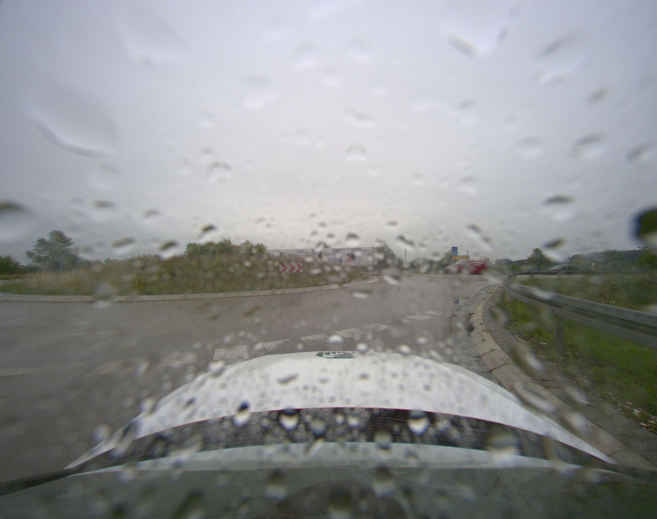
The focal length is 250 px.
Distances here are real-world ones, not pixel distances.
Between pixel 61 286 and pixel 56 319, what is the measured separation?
25.6 feet

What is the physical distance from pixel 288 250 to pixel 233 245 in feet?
51.7

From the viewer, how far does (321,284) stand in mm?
13695

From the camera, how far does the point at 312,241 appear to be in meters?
14.2

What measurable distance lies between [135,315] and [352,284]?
1021 centimetres

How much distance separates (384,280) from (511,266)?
3284 centimetres

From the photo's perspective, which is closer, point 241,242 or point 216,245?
point 216,245

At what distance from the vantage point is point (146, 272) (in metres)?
14.0

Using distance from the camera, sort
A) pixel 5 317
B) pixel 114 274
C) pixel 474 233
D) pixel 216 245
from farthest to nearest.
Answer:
pixel 474 233, pixel 216 245, pixel 114 274, pixel 5 317

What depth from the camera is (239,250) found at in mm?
21076

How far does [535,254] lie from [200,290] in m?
49.7

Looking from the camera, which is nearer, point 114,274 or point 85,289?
point 85,289

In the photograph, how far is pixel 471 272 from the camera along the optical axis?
29.7 metres

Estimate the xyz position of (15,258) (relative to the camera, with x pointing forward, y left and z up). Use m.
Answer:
(34.25, 44.19, -0.11)

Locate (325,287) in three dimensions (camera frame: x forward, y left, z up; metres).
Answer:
(13.07, 0.42, -1.53)

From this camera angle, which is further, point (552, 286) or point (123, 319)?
point (552, 286)

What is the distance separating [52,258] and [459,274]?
52.7 metres

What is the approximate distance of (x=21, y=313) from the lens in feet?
24.2

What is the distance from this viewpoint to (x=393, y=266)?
41.8 metres

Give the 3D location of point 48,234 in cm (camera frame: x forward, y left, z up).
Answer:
(3286, 3803, 313)

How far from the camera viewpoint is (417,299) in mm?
9065

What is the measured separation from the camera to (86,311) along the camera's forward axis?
768cm

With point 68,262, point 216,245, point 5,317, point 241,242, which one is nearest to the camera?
point 5,317
